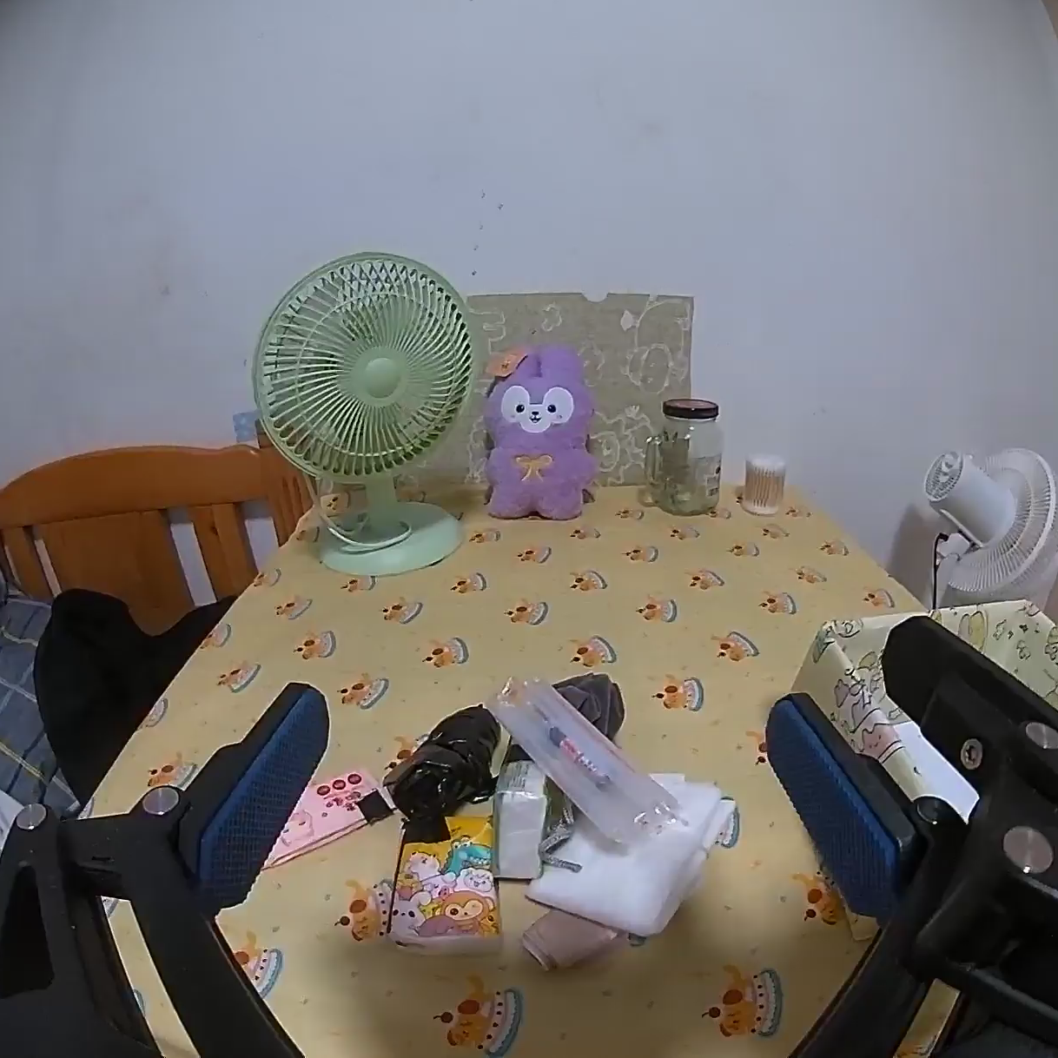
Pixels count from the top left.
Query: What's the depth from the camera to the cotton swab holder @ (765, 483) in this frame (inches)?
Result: Approx. 25.9in.
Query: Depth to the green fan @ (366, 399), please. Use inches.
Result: Approx. 17.1in.
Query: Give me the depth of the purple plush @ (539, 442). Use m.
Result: Approx. 0.644m.
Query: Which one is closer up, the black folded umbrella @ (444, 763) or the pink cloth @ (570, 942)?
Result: The pink cloth.
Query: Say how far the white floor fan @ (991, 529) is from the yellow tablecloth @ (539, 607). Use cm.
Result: Approx. 72.5cm.
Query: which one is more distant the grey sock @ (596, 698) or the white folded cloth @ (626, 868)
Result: The grey sock.
